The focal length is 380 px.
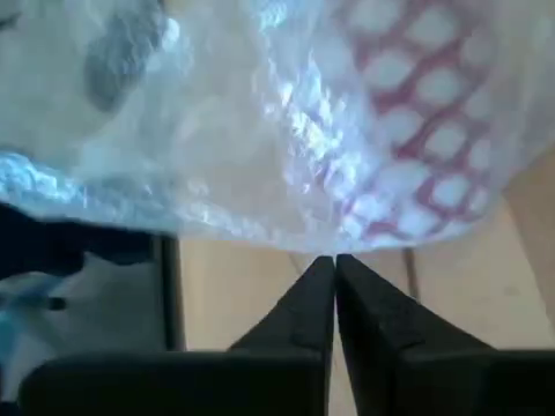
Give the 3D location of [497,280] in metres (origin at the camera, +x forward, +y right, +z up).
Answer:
(0.163, 0.101, -0.033)

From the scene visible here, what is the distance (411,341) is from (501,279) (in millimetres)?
134

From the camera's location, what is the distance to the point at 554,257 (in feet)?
0.51

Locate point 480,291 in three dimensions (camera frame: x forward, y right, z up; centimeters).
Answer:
(16.5, 9.4, -3.9)

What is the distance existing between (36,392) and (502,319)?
0.18 m

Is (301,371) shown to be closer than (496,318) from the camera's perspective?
Yes

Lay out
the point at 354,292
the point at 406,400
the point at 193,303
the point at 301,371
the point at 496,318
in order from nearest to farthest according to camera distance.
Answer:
the point at 301,371
the point at 406,400
the point at 354,292
the point at 496,318
the point at 193,303

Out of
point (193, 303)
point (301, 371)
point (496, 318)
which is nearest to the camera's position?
point (301, 371)

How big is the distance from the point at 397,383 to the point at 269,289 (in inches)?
5.68

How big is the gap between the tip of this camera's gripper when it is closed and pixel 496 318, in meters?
0.10

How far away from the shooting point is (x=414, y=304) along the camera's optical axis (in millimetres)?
71

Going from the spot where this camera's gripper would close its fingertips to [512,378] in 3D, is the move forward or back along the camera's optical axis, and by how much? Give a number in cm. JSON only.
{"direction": "back", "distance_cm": 7.6}

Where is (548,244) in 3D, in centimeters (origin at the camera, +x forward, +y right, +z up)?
(15.7, 12.1, -1.6)

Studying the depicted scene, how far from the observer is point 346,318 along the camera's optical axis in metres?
0.09

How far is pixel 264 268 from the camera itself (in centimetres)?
20.3

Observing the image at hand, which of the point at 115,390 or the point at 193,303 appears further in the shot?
the point at 193,303

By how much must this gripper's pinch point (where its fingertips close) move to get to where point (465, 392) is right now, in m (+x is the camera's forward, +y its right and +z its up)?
(-0.070, 0.001, -0.001)

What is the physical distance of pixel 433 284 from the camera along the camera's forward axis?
6.72 inches

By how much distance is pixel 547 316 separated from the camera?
15.3cm

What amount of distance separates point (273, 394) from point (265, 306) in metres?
0.17

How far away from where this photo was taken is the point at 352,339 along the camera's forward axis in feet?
0.27

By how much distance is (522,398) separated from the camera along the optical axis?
0.03m

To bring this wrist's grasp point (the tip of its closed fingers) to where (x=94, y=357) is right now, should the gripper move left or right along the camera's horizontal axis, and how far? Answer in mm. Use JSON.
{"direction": "left", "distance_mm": 35}

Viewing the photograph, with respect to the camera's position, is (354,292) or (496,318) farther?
(496,318)

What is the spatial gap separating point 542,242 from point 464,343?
136 millimetres

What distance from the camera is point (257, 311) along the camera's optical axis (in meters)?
0.20

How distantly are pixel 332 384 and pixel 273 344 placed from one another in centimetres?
13.5
